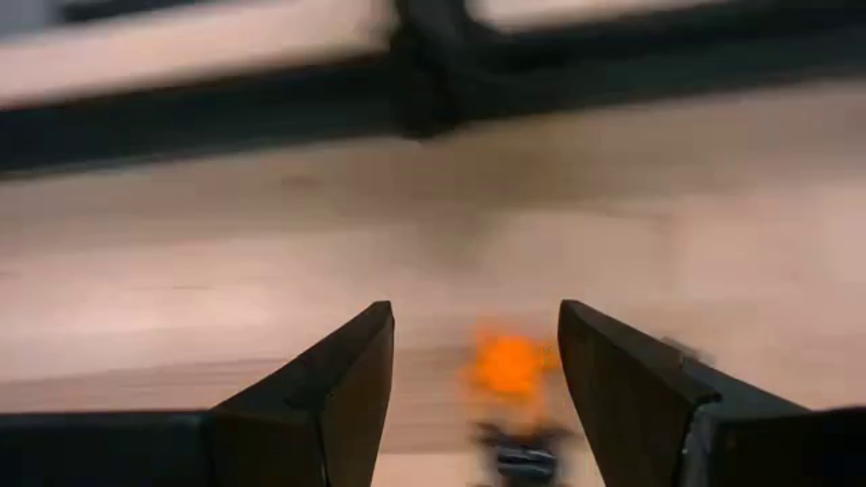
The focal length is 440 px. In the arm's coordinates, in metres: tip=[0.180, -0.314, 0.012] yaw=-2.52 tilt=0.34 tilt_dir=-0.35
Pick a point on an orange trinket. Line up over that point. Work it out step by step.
Orange trinket: pixel (510, 364)
Going straight down, the gripper lands at: (489, 304)
Error right in the image ~ 0.006 m
Error up in the image ~ -0.017 m
Image right, in the arm's axes = (cos(yaw), sin(yaw)) = (cos(-2.52), sin(-2.52)) = (-0.813, -0.582)
Image up, in the arm's axes = (-sin(yaw), cos(yaw)) = (0.582, -0.813)
Move = error right * image right + error up * image up = 0.006 * (-0.813, -0.582) + (-0.017) * (0.582, -0.813) = (-0.015, 0.010) m
Target = tip + move = (0.180, -0.314) + (-0.015, 0.010) = (0.165, -0.304) m
Distance to move = sqrt((-0.015)**2 + 0.010**2) = 0.018 m
Already lined up (within 0.02 m)? 0.018 < 0.02, so yes
